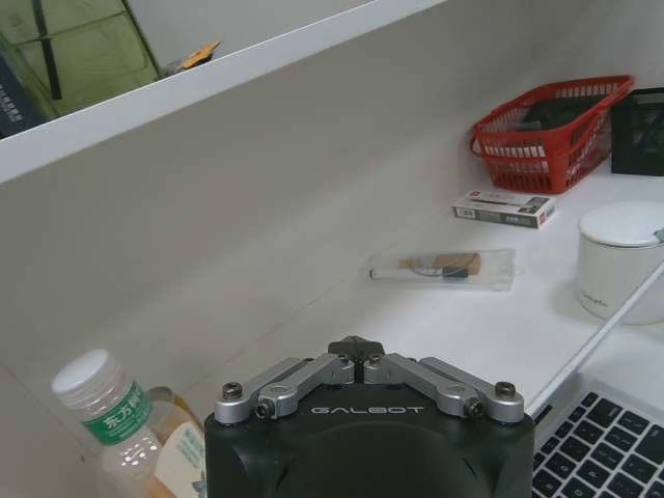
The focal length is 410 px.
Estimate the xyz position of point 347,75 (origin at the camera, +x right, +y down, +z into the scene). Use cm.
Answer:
(1.9, -23.9, 54.3)

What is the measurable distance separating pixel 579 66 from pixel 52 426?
0.944m

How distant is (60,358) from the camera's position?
42.9 centimetres

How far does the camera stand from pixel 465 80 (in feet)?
2.189

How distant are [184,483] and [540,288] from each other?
1.343 ft

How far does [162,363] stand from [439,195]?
50.1cm

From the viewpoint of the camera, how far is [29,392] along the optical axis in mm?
414

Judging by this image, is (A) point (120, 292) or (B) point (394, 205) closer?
(A) point (120, 292)

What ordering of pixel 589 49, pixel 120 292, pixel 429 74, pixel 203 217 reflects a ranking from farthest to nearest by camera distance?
pixel 589 49, pixel 429 74, pixel 203 217, pixel 120 292

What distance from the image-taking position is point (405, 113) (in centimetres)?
61.4

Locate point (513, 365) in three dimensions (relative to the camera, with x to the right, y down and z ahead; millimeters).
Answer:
(173, 107, 387)

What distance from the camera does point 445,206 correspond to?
27.95 inches

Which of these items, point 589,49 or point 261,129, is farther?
point 589,49

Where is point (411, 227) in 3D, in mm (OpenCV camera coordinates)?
(130, -43, 677)

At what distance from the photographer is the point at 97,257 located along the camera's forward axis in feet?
1.412

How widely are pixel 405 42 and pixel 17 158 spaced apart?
1.746ft

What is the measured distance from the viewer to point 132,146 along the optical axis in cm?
42.8

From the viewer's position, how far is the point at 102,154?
41.5cm

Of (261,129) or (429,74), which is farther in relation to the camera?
(429,74)

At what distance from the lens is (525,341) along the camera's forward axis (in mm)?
407

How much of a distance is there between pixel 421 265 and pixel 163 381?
364mm

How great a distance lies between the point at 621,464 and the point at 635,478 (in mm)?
11

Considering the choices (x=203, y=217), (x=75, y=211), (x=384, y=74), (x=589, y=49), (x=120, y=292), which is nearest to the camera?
(x=75, y=211)
